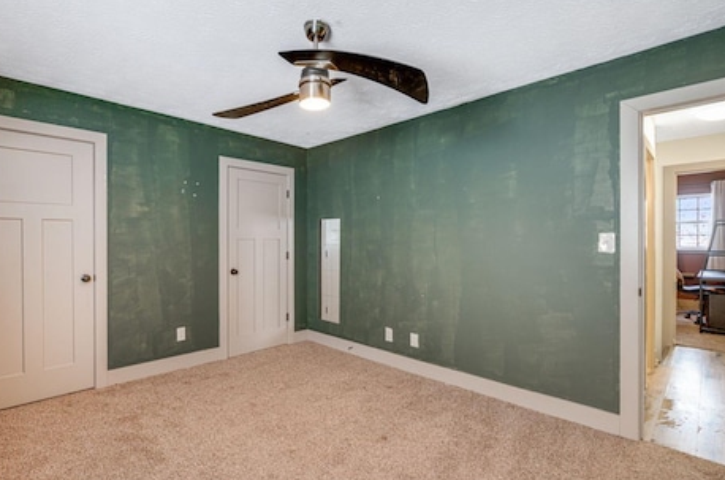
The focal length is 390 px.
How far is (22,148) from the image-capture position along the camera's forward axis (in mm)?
2588

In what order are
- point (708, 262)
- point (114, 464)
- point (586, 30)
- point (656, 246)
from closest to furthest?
point (114, 464)
point (586, 30)
point (656, 246)
point (708, 262)

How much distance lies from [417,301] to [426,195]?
3.30ft

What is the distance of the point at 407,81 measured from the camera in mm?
2108

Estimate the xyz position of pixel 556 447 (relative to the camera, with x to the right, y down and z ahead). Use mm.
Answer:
(1142, 1260, 2533)

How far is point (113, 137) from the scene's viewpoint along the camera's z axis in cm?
308

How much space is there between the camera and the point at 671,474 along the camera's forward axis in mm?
2328

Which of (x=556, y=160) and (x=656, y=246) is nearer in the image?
(x=556, y=160)

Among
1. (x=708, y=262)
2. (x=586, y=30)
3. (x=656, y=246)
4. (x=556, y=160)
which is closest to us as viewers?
(x=586, y=30)

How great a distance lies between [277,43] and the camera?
2.28m

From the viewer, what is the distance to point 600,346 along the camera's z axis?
2.86 metres

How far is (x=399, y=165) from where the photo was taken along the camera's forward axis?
3.99 meters

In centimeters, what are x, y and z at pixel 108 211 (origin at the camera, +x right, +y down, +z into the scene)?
(-217, -24, 303)

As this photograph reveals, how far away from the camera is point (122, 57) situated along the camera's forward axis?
2.34m

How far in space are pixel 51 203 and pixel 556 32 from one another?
142 inches

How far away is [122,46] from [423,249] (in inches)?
112

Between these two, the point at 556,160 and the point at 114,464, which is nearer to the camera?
the point at 114,464

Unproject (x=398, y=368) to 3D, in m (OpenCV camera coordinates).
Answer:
(0.31, 1.26, 3.89)

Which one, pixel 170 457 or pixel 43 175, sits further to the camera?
pixel 43 175

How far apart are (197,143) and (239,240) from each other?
3.55ft

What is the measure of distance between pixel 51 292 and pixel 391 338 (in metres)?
3.06

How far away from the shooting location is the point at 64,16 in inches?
74.0

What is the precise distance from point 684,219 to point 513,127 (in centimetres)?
813
